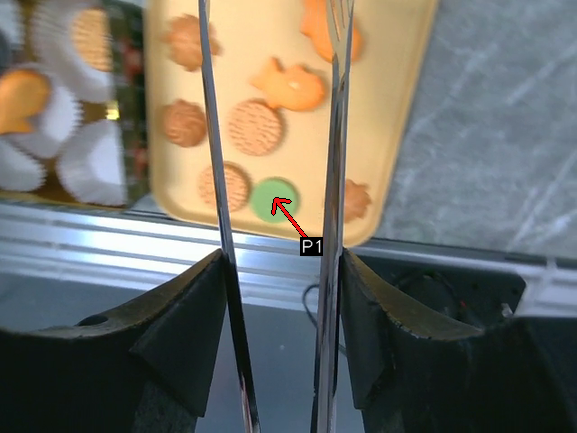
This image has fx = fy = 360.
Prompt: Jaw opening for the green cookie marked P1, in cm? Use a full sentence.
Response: The green cookie marked P1 is roughly 4.6cm across.

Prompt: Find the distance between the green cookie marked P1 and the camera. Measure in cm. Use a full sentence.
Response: The distance from the camera to the green cookie marked P1 is 33.8cm.

